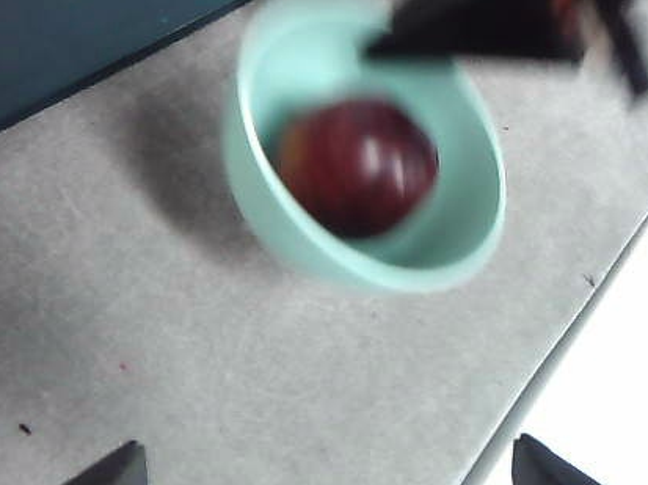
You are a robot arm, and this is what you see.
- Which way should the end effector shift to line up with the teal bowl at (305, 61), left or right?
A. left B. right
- A
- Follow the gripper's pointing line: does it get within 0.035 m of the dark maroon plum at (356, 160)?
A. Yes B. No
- A
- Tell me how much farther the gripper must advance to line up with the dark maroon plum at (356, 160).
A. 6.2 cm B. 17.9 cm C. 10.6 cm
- B
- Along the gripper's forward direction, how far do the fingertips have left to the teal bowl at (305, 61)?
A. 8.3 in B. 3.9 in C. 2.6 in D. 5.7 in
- A
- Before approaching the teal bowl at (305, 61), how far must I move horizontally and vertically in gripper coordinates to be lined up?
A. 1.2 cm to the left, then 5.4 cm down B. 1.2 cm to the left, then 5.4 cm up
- B
